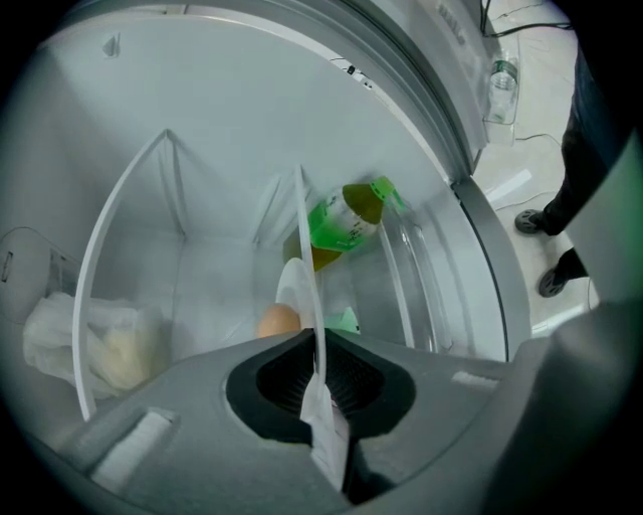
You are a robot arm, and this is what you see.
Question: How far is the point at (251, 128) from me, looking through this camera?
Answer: About 15.3 cm.

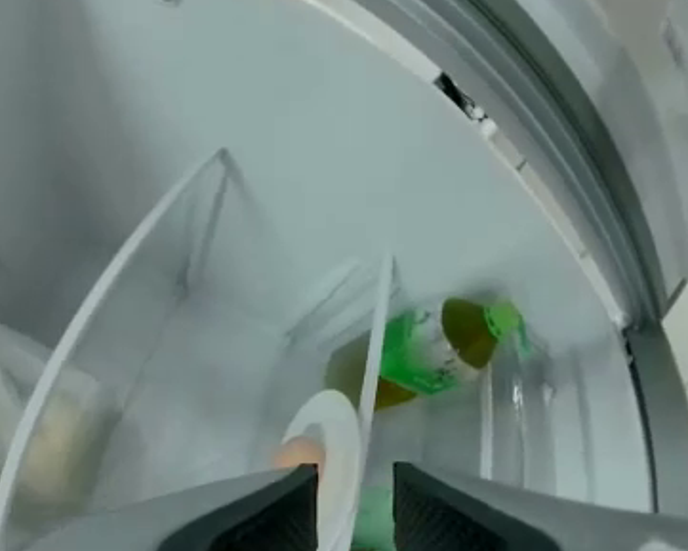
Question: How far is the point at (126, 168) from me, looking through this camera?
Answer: About 29.8 cm.

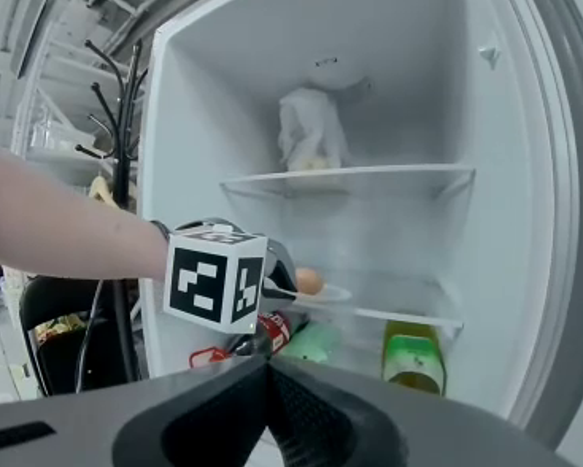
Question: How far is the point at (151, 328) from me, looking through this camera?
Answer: About 32.9 cm.

